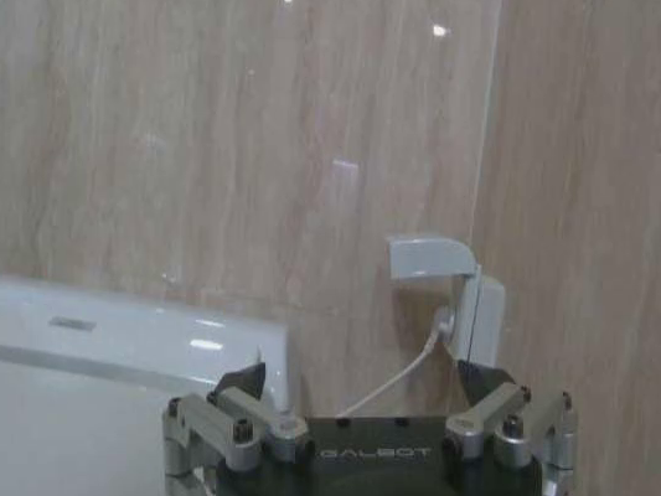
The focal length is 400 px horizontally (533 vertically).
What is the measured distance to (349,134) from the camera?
62.4cm

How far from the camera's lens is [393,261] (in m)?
0.50

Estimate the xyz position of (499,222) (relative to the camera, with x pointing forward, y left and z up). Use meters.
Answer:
(0.552, -0.237, 0.027)

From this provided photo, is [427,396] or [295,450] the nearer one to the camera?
[295,450]

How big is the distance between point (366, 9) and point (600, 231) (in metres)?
0.42

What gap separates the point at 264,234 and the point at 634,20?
49.3cm

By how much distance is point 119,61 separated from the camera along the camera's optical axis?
2.004 feet

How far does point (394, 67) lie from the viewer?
624mm

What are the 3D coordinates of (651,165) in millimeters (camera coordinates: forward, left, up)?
(326, -273, 53)

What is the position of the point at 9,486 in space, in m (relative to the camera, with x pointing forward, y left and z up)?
(0.268, 0.210, -0.117)

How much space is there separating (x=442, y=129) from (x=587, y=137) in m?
0.24

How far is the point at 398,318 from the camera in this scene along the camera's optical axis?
2.058ft

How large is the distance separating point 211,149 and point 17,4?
31.1cm

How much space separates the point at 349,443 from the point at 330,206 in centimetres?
50.7

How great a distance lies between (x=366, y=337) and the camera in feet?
2.06

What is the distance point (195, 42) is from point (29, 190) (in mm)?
300

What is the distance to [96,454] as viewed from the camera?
288mm

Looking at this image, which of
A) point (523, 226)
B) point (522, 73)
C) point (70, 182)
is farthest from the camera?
point (70, 182)

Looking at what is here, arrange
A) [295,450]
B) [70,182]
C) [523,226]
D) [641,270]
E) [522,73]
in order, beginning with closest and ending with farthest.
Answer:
[295,450], [641,270], [523,226], [522,73], [70,182]

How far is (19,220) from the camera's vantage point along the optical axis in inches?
24.43

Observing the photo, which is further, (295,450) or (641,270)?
(641,270)

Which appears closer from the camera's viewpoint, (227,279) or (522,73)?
(522,73)

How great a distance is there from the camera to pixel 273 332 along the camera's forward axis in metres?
0.48
